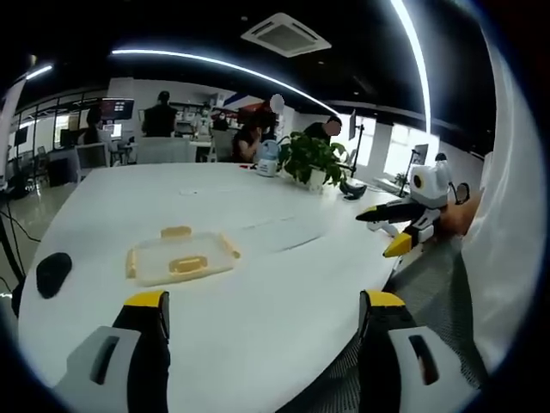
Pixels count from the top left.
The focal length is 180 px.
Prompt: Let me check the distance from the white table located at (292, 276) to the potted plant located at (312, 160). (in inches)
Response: 25.8 in

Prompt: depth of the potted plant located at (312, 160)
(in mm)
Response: 834 mm

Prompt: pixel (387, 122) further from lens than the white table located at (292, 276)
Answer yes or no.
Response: Yes

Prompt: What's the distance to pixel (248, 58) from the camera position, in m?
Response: 3.158 m

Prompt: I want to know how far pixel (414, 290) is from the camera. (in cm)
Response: 23.3 cm

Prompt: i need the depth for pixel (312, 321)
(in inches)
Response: 8.4 in

